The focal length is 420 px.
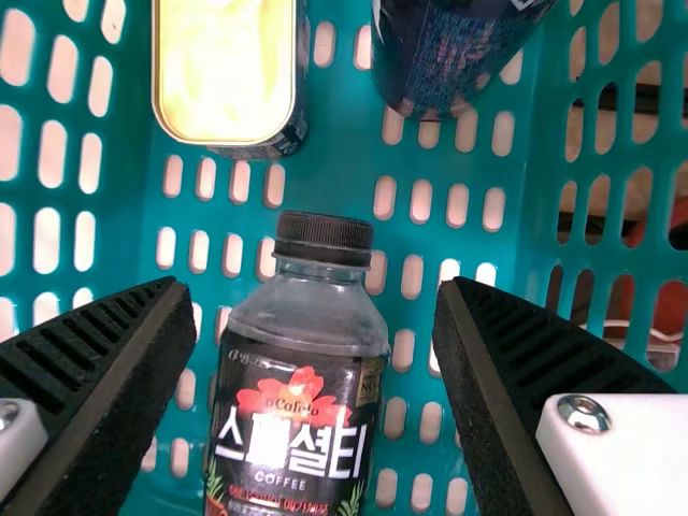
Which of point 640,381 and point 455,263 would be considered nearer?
point 640,381

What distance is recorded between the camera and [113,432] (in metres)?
0.075

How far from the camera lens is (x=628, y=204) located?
0.138 meters

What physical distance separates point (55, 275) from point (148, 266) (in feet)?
0.160

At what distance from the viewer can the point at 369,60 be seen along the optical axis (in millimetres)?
206

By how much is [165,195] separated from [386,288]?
12.3cm

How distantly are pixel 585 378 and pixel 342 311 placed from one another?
0.090 meters

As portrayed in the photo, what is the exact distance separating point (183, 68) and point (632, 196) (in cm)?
16.7

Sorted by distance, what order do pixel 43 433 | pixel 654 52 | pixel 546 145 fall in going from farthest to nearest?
pixel 546 145
pixel 654 52
pixel 43 433

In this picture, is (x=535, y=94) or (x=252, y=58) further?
(x=535, y=94)

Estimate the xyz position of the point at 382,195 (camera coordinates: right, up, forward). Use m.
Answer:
(0.019, 0.028, 0.209)

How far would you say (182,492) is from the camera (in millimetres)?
220

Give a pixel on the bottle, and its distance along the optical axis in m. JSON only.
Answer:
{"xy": [296, 414], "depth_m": 0.143}

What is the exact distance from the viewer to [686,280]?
11.2cm

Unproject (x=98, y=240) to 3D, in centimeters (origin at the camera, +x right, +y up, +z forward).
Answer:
(-11.2, 0.5, 19.0)

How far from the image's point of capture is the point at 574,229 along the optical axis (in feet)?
0.534

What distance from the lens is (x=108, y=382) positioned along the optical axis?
0.256 ft

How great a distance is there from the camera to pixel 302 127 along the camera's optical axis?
0.624ft
